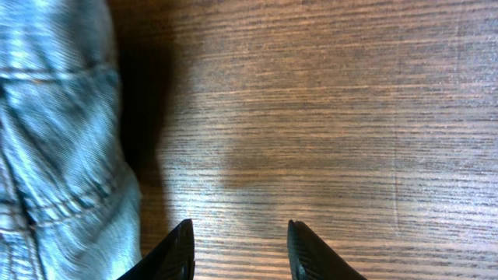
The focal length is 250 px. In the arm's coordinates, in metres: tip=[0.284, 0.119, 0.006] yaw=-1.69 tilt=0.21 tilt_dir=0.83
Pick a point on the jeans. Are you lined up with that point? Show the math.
Jeans: pixel (70, 193)
Spot straight below the gripper: (253, 205)
Gap right in the image ≈ -0.064 m
Gap up in the image ≈ 0.013 m
Image right, in the arm's axes = (cos(yaw), sin(yaw)) = (cos(-1.69), sin(-1.69)) = (-0.119, -0.993)
Image up, in the arm's axes = (-sin(yaw), cos(yaw)) = (0.993, -0.119)
Move = gap right · image right + gap up · image up = -0.064 · (-0.119, -0.993) + 0.013 · (0.993, -0.119) = (0.021, 0.062) m
New position = tip + move = (0.284, 0.119) + (0.021, 0.062) = (0.305, 0.181) m
Distance to move = √(0.021² + 0.062²) = 0.065 m
Lined up (within 0.02 m)? 0.065 ≥ 0.02, so no
